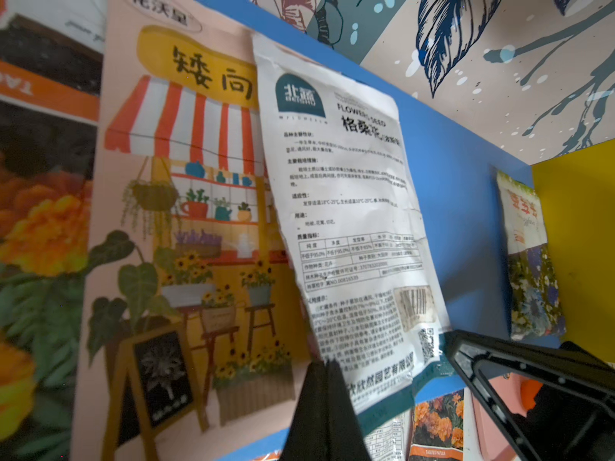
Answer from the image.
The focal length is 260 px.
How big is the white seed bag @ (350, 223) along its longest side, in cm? 16.5
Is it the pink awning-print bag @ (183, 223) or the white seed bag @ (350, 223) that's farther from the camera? white seed bag
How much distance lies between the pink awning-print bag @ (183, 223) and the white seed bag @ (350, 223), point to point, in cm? 7.5
